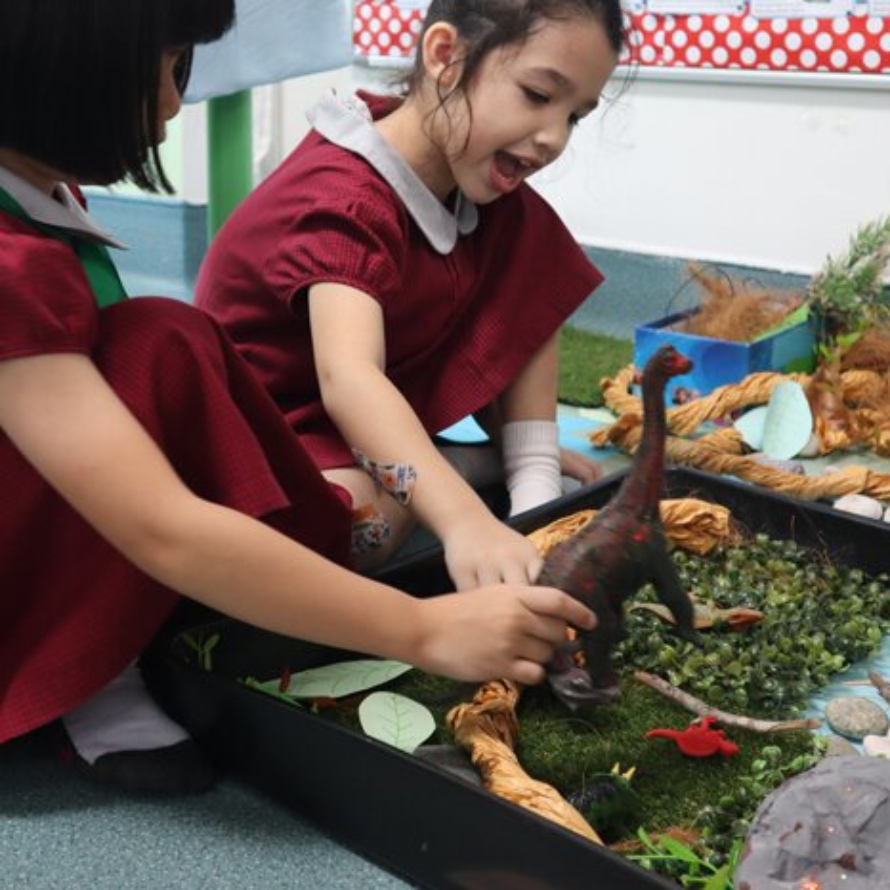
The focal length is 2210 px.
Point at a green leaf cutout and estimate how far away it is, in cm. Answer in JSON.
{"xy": [340, 678], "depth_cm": 151.2}
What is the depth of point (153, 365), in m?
1.44
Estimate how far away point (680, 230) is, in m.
2.83
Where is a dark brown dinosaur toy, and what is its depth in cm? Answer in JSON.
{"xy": [621, 552], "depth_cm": 141.7}
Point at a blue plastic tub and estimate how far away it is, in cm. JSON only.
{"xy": [726, 354], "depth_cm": 233.2}
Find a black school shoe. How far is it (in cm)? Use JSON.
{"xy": [146, 768], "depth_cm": 145.5}
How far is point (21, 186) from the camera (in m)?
1.44
